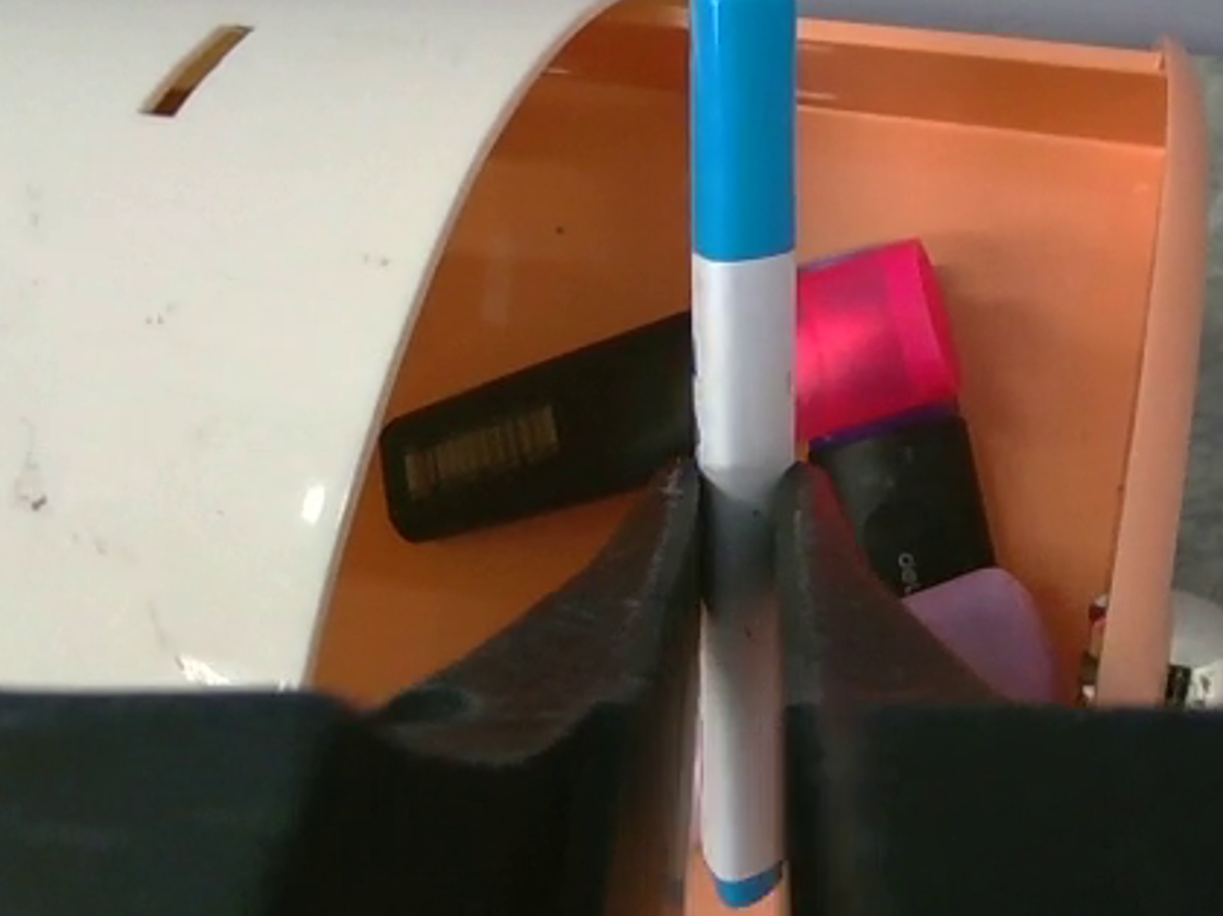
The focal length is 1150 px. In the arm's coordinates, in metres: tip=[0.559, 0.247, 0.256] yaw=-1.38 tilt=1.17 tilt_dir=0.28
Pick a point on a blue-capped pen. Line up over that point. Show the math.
Blue-capped pen: at (742, 214)
Going straight down, the gripper lands at: (743, 495)
Gap right in the picture ≈ 0.009 m
Gap up in the picture ≈ 0.025 m
Picture right, in the arm's axes = (cos(yaw), sin(yaw)) = (cos(-1.38), sin(-1.38)) = (0.190, -0.982)
Picture up, in the arm's axes = (-sin(yaw), cos(yaw)) = (0.982, 0.190)
Move = gap right × picture right + gap up × picture up = 0.009 × (0.190, -0.982) + 0.025 × (0.982, 0.190) = (0.026, -0.004) m
Target = tip + move = (0.559, 0.247) + (0.026, -0.004) = (0.585, 0.243) m
Distance to move = √(0.026² + (-0.004)²) = 0.026 m
Already lined up (within 0.02 m)? 0.026 ≥ 0.02, so no
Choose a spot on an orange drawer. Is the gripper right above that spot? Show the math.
Orange drawer: at (1113, 331)
Going straight down, the gripper lands at: (743, 495)
Gap right in the picture ≈ 0.052 m
Gap up in the picture ≈ 0.035 m
Picture right, in the arm's axes = (cos(yaw), sin(yaw)) = (cos(-1.38), sin(-1.38)) = (0.190, -0.982)
Picture up, in the arm's axes = (-sin(yaw), cos(yaw)) = (0.982, 0.190)
Move = gap right × picture right + gap up × picture up = 0.052 × (0.190, -0.982) + 0.035 × (0.982, 0.190) = (0.044, -0.044) m
Target = tip + move = (0.559, 0.247) + (0.044, -0.044) = (0.603, 0.203) m
Distance to move = √(0.044² + (-0.044)²) = 0.062 m
Lined up (within 0.02 m)? 0.062 ≥ 0.02, so no
